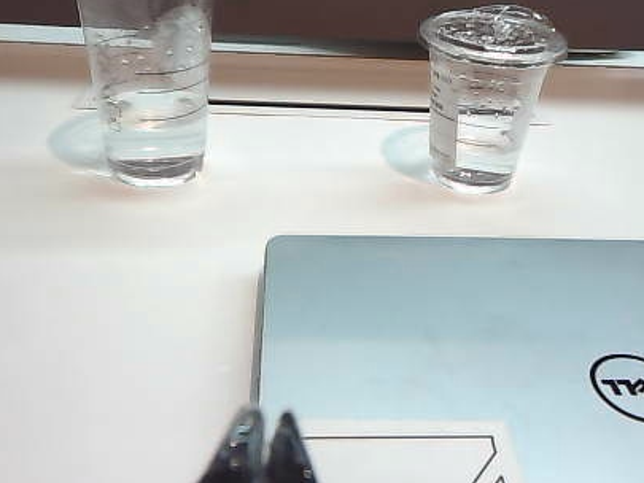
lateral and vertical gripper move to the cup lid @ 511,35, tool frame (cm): 12 right, 8 down
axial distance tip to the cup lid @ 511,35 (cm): 38
